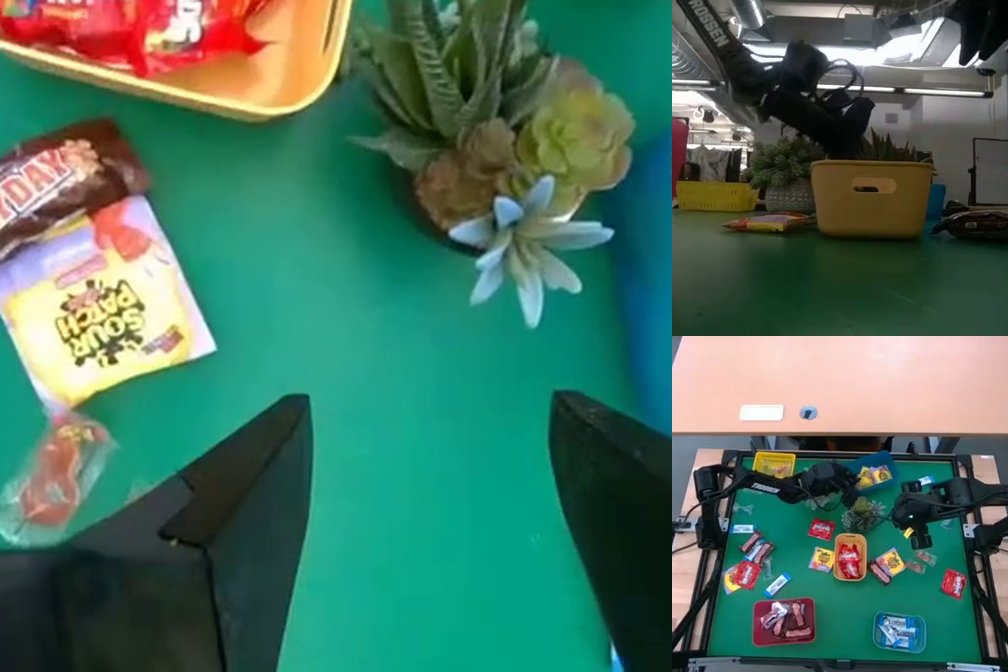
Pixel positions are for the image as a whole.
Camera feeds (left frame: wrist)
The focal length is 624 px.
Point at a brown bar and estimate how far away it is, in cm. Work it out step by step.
Location: (25, 188)
Endpoints: (5, 155), (45, 232)
Size in the image = √((45 - 5)² + (232 - 155)²) = 87 px
Physical size ≈ 3.4 cm
Depth = focal length × physical size / size in the image = 624 × 3.4 / 87 = 24.4 cm
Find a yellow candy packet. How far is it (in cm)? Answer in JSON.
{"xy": [98, 308], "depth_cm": 28.4}
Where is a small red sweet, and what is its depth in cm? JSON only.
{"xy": [54, 471], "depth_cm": 28.8}
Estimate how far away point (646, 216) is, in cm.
31.7
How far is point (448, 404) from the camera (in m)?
0.343
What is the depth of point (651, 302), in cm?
33.2
